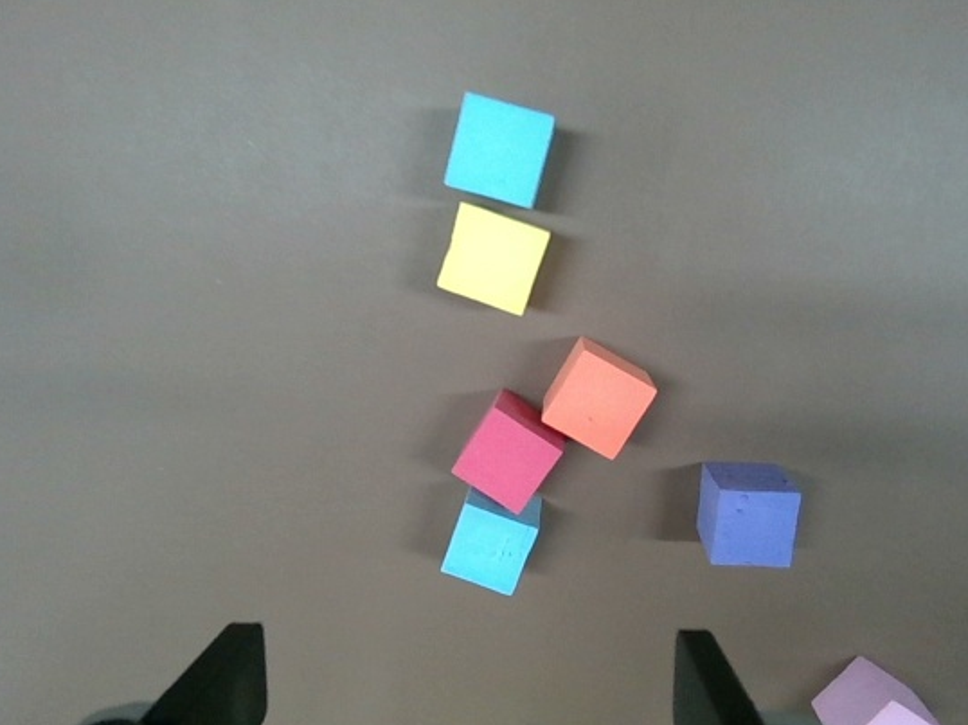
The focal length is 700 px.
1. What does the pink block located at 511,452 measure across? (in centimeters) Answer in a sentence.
That'd be about 6.0 cm.
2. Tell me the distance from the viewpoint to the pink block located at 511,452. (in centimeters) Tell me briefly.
50.6 cm.
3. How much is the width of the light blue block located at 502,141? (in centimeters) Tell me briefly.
The light blue block located at 502,141: about 5.9 cm.
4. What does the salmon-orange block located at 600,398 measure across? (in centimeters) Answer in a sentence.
It measures about 6.5 cm.
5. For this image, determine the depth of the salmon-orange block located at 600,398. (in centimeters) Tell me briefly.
About 48.9 cm.
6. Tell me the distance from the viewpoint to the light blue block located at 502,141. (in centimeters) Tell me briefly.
44.9 cm, roughly.
